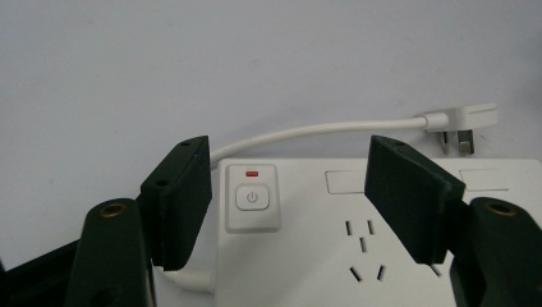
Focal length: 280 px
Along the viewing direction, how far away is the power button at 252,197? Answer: 148 mm.
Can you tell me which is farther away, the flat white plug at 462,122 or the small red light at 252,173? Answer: The flat white plug is further.
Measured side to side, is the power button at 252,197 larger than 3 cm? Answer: No.
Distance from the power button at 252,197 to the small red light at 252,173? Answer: Around 14 mm.
